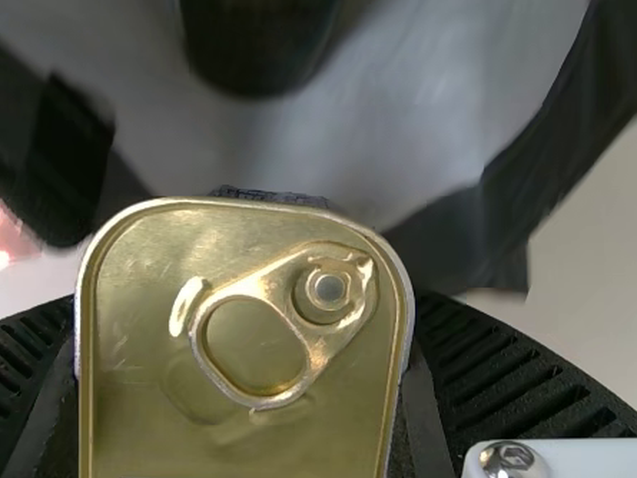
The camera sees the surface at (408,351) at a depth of 9.6 cm.
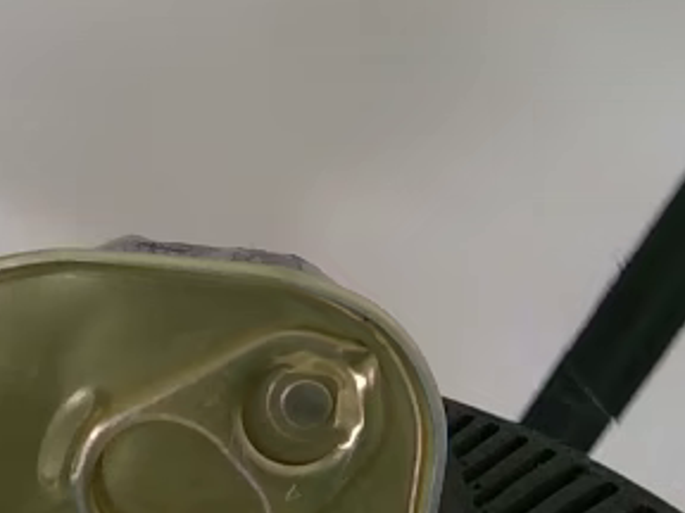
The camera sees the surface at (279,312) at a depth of 9.2 cm.
